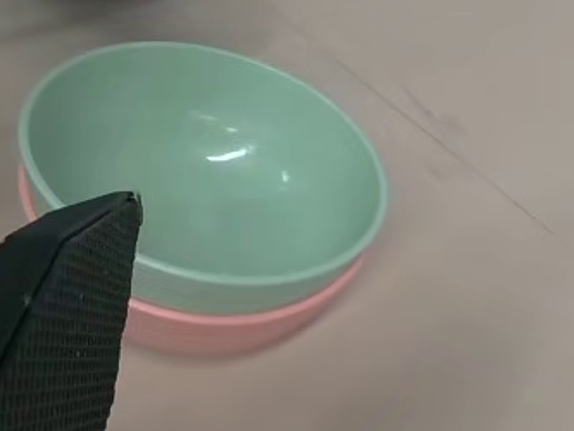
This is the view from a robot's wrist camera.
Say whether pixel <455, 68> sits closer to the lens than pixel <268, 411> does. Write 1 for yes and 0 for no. 0
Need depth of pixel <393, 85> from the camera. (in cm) 40.5cm
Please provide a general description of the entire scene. A light green bowl is nested inside a pink bowl on a pale beige-grey surface. The green bowl is empty, and light reflects from its interior. A dark, textured gripper finger extends into view from the lower left.
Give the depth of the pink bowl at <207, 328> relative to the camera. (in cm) 21.2cm
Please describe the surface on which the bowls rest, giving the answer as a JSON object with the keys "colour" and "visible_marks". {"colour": "pale beige-grey", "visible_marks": "a thin dark line and faint smudges"}
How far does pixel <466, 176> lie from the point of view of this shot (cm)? 36.1cm
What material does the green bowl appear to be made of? The green bowl appears to be made of smooth, slightly glossy plastic.
